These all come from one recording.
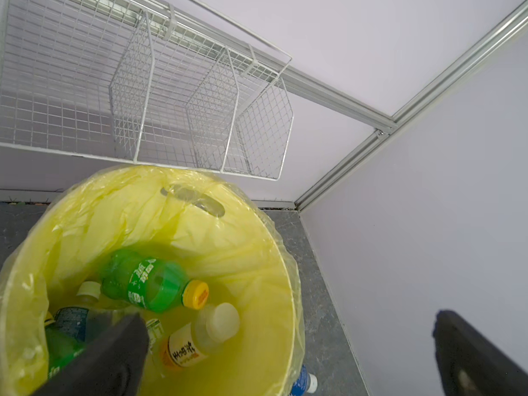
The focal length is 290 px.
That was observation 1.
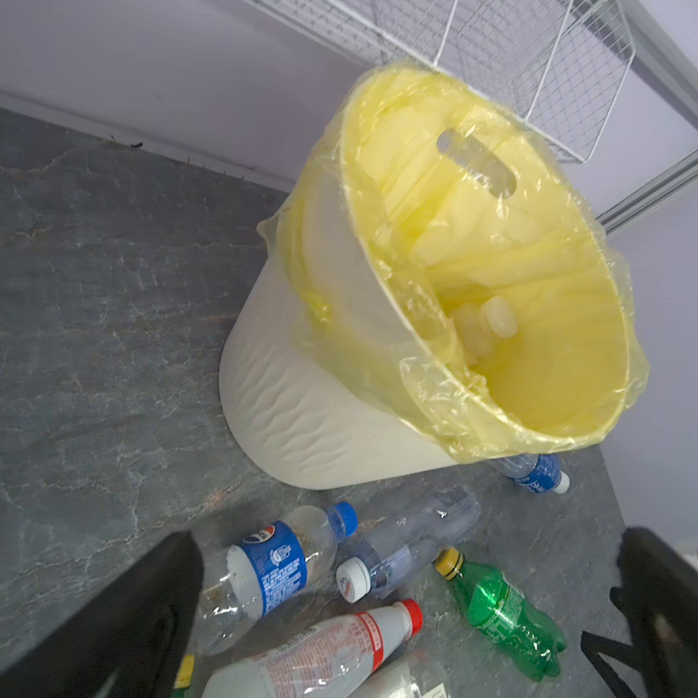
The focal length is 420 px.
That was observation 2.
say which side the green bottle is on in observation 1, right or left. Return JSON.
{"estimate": "left"}

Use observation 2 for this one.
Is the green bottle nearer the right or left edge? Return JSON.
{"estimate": "right"}

